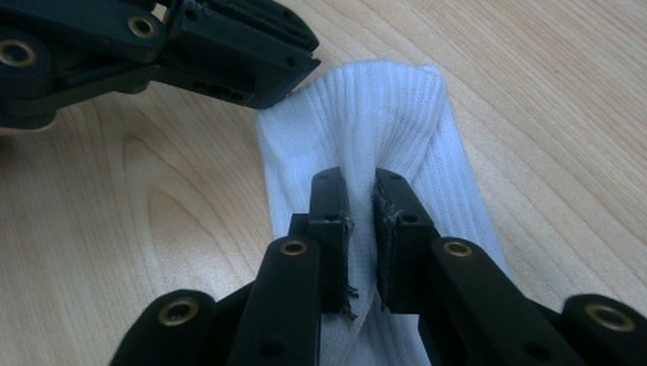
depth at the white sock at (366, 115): 9.4 centimeters
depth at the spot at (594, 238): 10.7 centimeters
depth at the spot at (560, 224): 11.0 centimeters
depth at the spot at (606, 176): 11.3 centimeters
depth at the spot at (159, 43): 6.9 centimeters
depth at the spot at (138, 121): 13.8 centimeters
